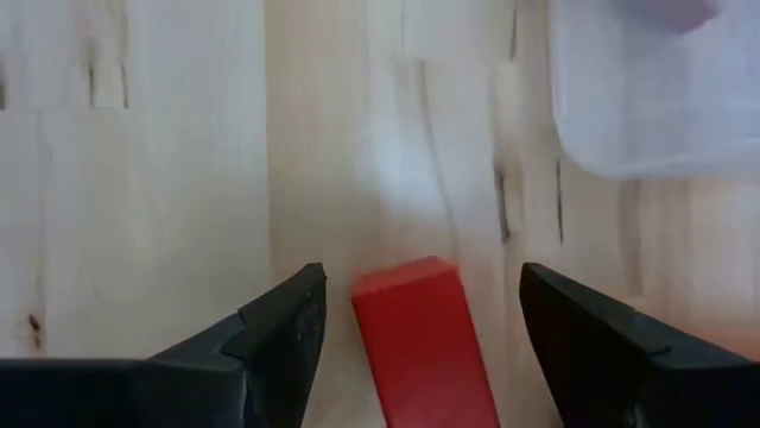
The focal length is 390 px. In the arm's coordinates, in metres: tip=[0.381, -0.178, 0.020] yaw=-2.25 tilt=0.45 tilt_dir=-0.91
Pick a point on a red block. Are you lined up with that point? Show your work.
Red block: at (422, 346)
Where the gripper would land: (422, 283)
Gap right in the picture ≈ -0.001 m
Gap up in the picture ≈ -0.016 m
Picture right, in the arm's axes = (cos(yaw), sin(yaw)) = (cos(-2.25), sin(-2.25)) = (-0.628, -0.778)
Picture up, in the arm's axes = (-sin(yaw), cos(yaw)) = (0.778, -0.628)
Move = gap right × picture right + gap up × picture up = -0.001 × (-0.628, -0.778) + (-0.016) × (0.778, -0.628) = (-0.012, 0.011) m
Goal = tip + move = (0.381, -0.178) + (-0.012, 0.011) = (0.369, -0.167) m
Length of the move = √((-0.012)² + 0.011²) = 0.016 m
Lined up (within 0.02 m)? 0.016 < 0.02, so yes
